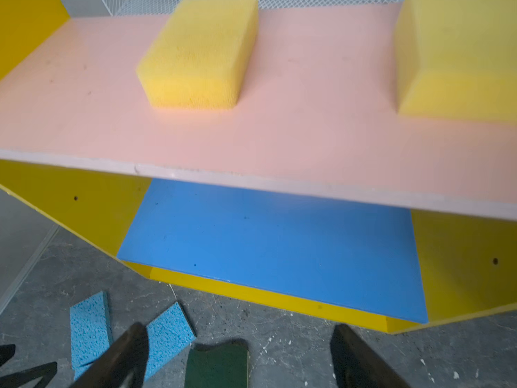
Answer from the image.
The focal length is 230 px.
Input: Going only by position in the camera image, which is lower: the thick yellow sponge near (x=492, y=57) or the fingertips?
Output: the fingertips
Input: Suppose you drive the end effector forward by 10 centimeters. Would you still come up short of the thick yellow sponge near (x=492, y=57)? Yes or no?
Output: no
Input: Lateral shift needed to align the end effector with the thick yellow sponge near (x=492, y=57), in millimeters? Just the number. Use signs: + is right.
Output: +125
